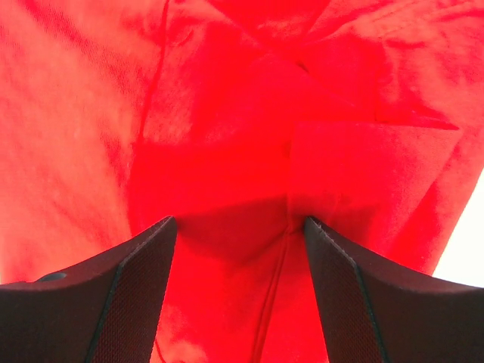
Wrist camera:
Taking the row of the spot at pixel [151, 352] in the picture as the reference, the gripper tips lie above it.
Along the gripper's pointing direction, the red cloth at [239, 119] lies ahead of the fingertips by 1.2 inches.
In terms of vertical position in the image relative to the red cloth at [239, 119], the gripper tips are further down.
